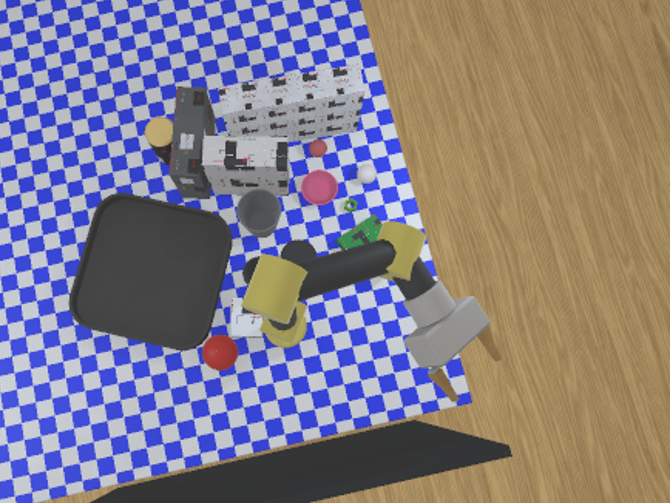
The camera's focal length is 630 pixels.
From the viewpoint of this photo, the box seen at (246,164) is 1.22 m away.
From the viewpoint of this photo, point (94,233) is 1.36 m away.
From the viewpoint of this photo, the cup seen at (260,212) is 1.40 m away.
